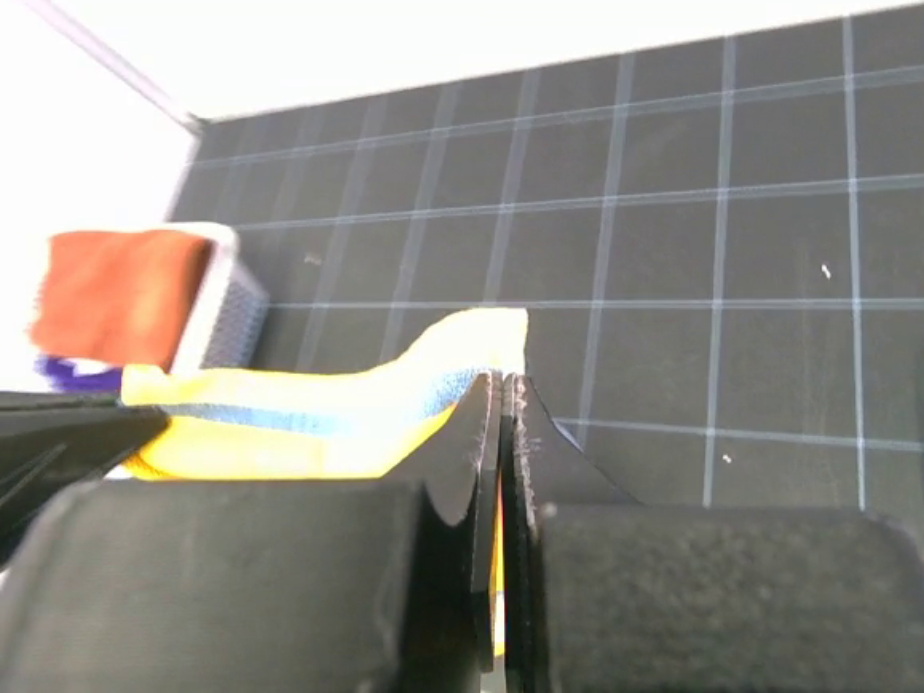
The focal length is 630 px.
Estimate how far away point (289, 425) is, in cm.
23.7
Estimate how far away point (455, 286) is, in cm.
63.2
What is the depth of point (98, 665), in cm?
2.8
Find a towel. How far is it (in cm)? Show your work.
Position in the image: (118, 293)
Edge pixels: (107, 363), (131, 233)
Span in the image = √((131 − 107)² + (363 − 233)²) = 132 px
Real span ≈ 14.3 cm
Depth = focal length × real span ÷ span in the image = 630 × 14.3 ÷ 132 = 68.2 cm
